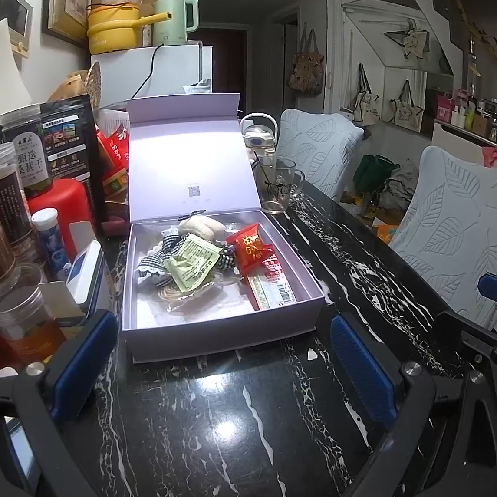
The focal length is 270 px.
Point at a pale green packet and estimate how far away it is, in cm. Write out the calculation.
Pixel: (190, 264)
Edges: (174, 279), (211, 243)
Apparent size = sqrt((211 - 174)**2 + (279 - 243)**2) = 52 px
True size ~ 7.0 cm
Depth = focal length * true size / apparent size = 270 * 7.0 / 52 = 36.3 cm
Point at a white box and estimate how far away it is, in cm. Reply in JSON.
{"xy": [187, 154], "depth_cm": 47.3}
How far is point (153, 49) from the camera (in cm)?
86.3
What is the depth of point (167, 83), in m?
0.955
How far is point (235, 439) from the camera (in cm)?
19.2
